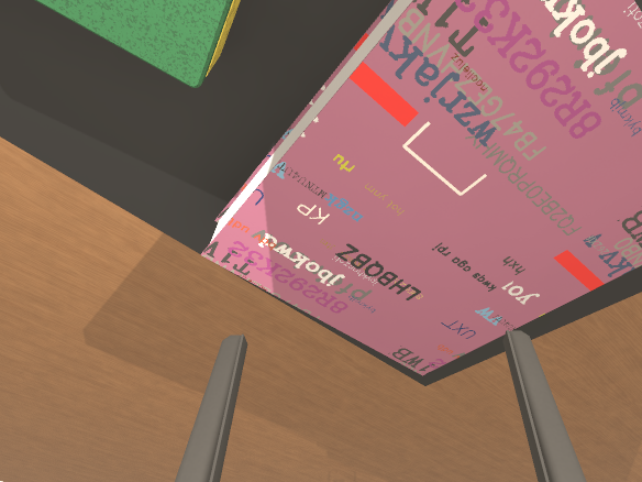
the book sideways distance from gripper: 4.8 cm right.
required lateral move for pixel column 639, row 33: Right.
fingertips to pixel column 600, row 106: 11.2 cm.
